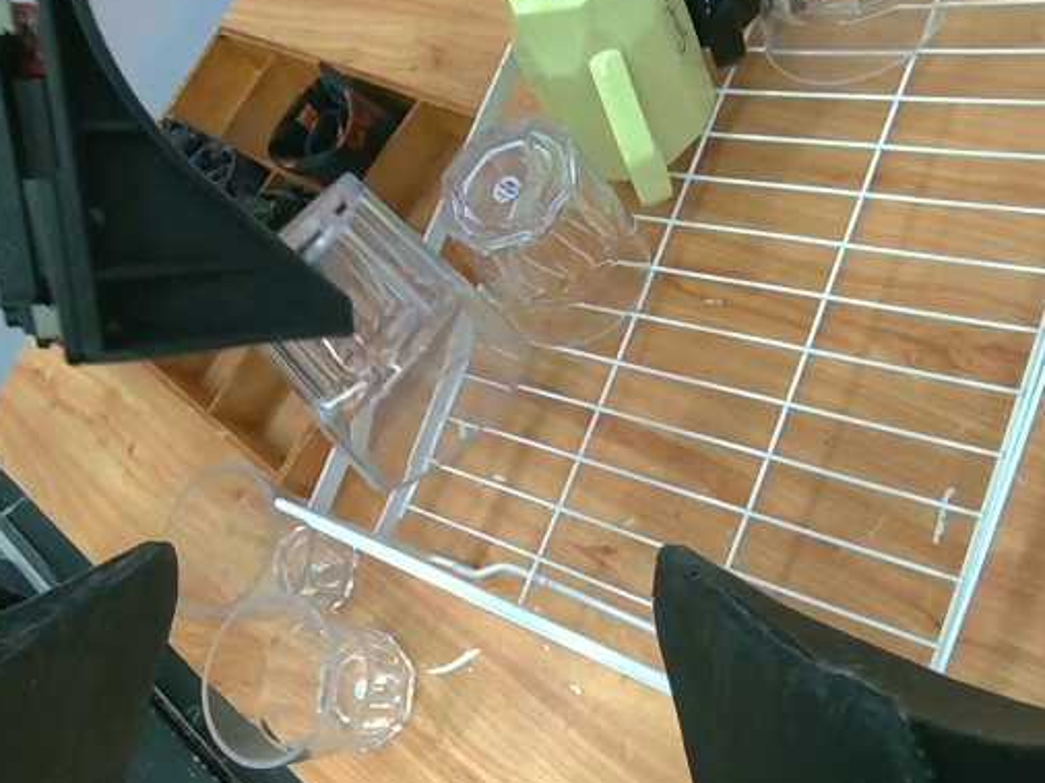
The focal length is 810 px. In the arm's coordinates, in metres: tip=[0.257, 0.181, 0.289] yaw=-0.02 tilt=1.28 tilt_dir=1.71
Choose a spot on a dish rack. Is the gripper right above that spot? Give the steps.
Dish rack: at (808, 412)
Going straight down, the gripper lands at: (700, 695)
Gap right in the picture ≈ 0.067 m
Gap up in the picture ≈ 0.130 m
Picture right, in the arm's axes = (cos(yaw), sin(yaw)) = (cos(-0.02), sin(-0.02)) = (1.000, -0.020)
Picture up, in the arm's axes = (-sin(yaw), cos(yaw)) = (0.020, 1.000)
Move = gap right × picture right + gap up × picture up = 0.067 × (1.000, -0.020) + 0.130 × (0.020, 1.000) = (0.070, 0.129) m
New position = tip + move = (0.257, 0.181) + (0.070, 0.129) = (0.327, 0.310) m
Distance to move = √(0.070² + 0.129²) = 0.147 m
Lined up (within 0.02 m)? 0.147 ≥ 0.02, so no
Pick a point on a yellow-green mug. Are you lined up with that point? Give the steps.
Yellow-green mug: at (606, 46)
Going straight down, the gripper lands at: (700, 695)
Gap right in the picture ≈ 0.016 m (measured parallel to the ground, though from here the point appears left of the landing spot)
Gap up in the picture ≈ 0.261 m
Picture right, in the arm's axes = (cos(yaw), sin(yaw)) = (cos(-0.02), sin(-0.02)) = (1.000, -0.020)
Picture up, in the arm's axes = (-sin(yaw), cos(yaw)) = (0.020, 1.000)
Move = gap right × picture right + gap up × picture up = 0.016 × (1.000, -0.020) + 0.261 × (0.020, 1.000) = (0.021, 0.261) m
New position = tip + move = (0.257, 0.181) + (0.021, 0.261) = (0.278, 0.442) m
Distance to move = √(0.021² + 0.261²) = 0.262 m
Lined up (within 0.02 m)? 0.262 ≥ 0.02, so no
